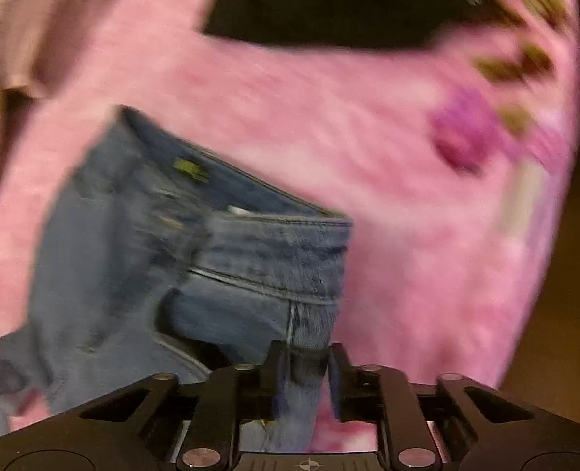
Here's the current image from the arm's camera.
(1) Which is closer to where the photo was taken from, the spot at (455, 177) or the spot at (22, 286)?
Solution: The spot at (455, 177) is nearer the lens.
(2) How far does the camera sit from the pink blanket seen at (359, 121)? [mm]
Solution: Roughly 240 mm.
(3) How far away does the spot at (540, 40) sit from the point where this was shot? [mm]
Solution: The camera is 189 mm from the spot at (540, 40).
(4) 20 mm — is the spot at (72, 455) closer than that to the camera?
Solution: No
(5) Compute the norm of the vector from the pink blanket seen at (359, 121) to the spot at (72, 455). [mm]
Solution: Somewhere around 240 mm.
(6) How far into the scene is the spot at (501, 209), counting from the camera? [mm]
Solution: Approximately 186 mm.
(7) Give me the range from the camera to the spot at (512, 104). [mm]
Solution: The depth is 192 mm.
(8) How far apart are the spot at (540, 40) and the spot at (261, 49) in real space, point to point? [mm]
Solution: It comes to 240 mm.
